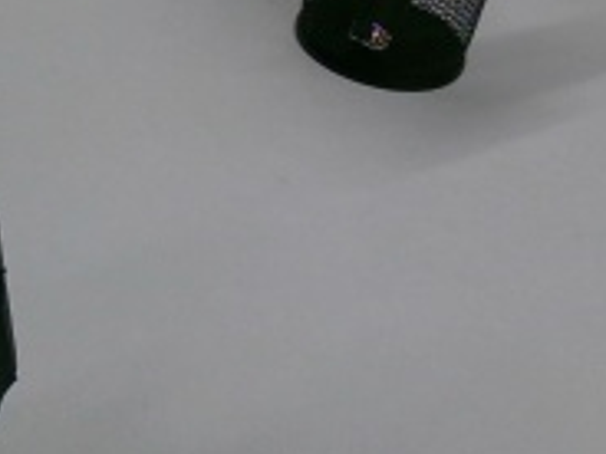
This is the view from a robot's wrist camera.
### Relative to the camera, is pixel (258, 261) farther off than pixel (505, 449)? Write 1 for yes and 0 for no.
1

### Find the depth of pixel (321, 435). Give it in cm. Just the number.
18.3

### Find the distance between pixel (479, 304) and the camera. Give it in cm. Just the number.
22.9

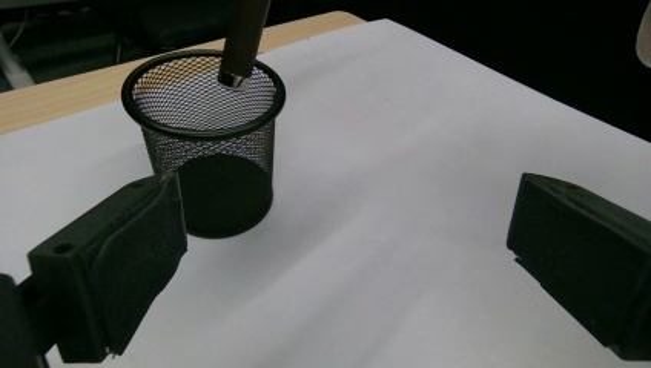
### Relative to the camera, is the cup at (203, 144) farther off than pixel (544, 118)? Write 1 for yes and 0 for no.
0

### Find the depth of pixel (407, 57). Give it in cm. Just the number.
48.3

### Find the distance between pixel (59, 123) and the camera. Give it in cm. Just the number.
29.0

